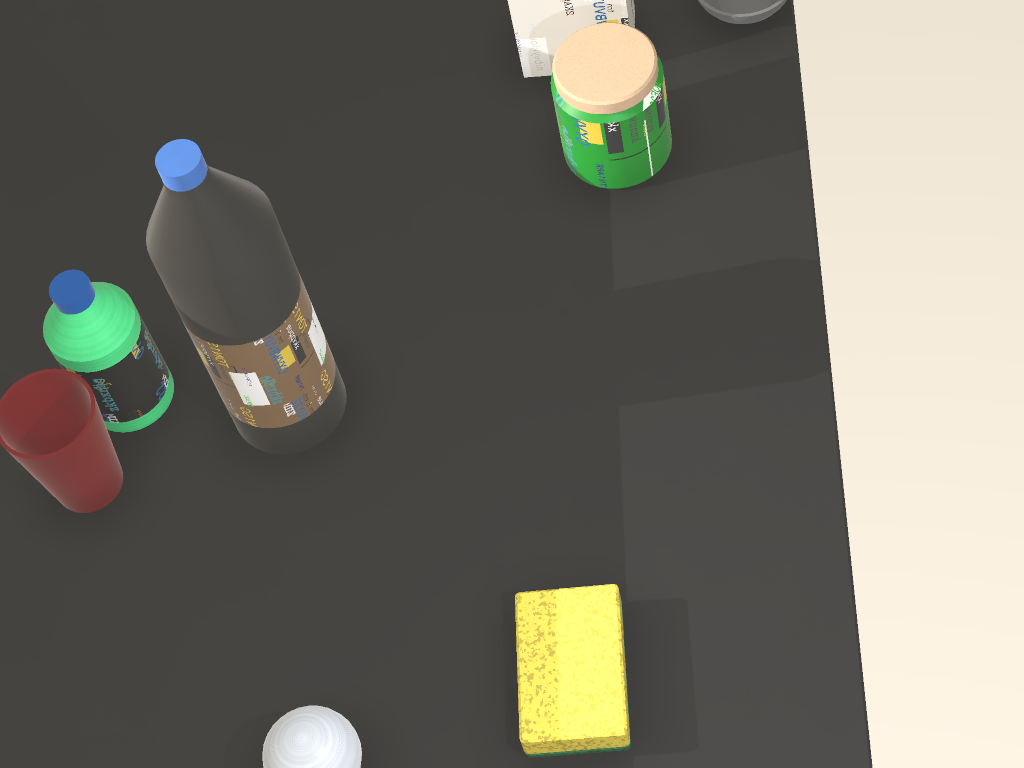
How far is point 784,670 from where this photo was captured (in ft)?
4.73

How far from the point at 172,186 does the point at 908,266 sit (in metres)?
1.32

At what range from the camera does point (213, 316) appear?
1.42 metres

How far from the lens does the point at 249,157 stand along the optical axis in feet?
5.70

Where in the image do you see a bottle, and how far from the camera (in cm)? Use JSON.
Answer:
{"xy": [243, 303], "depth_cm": 141.6}

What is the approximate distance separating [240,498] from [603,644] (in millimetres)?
311

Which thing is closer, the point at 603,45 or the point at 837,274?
the point at 603,45

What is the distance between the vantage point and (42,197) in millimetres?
1747

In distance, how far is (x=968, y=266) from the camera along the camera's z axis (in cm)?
246.5

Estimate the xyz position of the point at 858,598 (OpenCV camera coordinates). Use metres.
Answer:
(0.372, 0.230, 2.270)

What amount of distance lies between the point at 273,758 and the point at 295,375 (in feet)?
0.91

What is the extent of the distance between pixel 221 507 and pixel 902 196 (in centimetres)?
121.8

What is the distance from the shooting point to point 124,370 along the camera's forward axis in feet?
5.09

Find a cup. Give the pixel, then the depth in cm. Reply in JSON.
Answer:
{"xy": [50, 426], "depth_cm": 157.0}

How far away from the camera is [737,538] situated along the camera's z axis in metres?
1.50

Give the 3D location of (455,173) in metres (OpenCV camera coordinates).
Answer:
(-0.045, -0.169, 1.699)

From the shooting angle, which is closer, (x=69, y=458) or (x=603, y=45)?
(x=69, y=458)

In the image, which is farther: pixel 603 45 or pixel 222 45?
pixel 222 45

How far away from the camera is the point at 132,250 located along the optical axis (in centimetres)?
170.5
